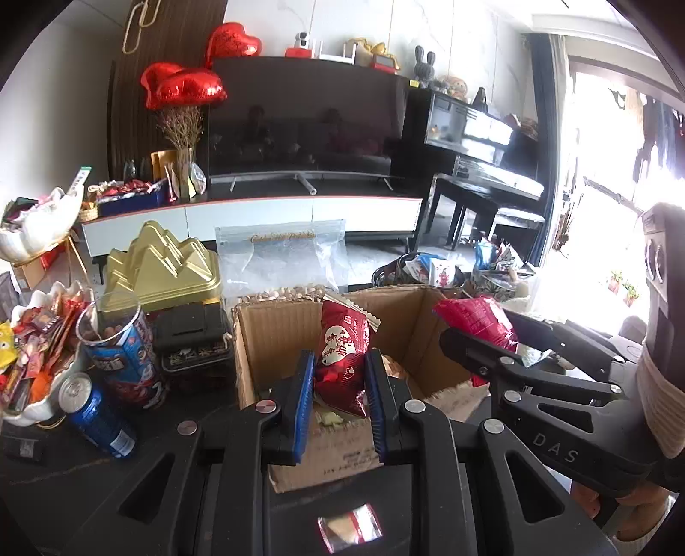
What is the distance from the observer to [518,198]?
5.218 ft

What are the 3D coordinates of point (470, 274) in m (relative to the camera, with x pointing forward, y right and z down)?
(0.624, 0.340, -0.043)

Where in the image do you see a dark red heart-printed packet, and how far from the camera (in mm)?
[343, 355], 118 mm

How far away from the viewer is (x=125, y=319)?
270mm

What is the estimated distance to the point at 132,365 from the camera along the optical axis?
0.737ft

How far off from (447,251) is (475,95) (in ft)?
4.342

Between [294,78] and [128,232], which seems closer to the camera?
[128,232]

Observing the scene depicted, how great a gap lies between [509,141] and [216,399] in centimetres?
242.4

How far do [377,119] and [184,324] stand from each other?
159.6 centimetres

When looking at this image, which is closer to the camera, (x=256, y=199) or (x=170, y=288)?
(x=170, y=288)

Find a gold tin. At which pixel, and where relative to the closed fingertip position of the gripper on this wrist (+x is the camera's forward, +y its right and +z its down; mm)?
(165, 265), offset (184, -247, -71)

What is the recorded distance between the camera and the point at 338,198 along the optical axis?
130.2 cm

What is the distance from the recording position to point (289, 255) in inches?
15.89

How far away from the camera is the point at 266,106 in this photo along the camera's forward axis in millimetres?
1133

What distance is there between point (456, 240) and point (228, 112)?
1.782m

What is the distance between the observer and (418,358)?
354mm

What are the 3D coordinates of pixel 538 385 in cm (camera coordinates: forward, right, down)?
(8.3, 8.5, 4.0)

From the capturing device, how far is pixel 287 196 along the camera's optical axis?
4.051 feet

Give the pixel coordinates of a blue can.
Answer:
[101, 417]

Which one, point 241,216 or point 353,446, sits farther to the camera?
point 241,216
